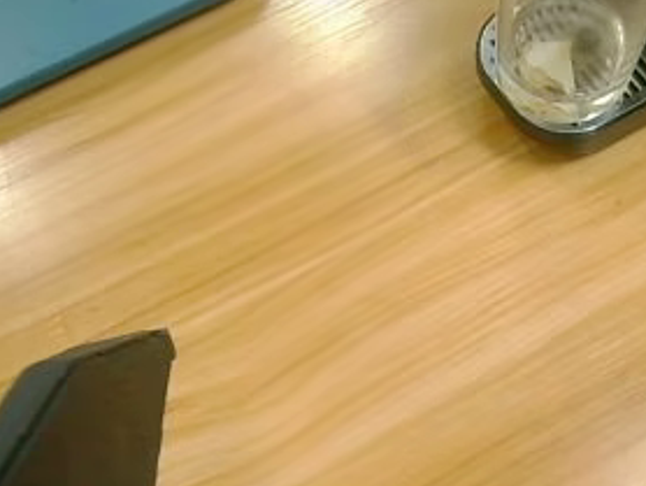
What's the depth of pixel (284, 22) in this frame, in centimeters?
~41.2 cm
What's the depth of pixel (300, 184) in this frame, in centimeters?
~36.0 cm
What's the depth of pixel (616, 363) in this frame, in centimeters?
~29.3 cm
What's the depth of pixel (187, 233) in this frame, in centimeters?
~35.3 cm
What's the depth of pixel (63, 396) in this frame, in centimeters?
~9.3 cm
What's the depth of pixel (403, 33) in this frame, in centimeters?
~39.9 cm
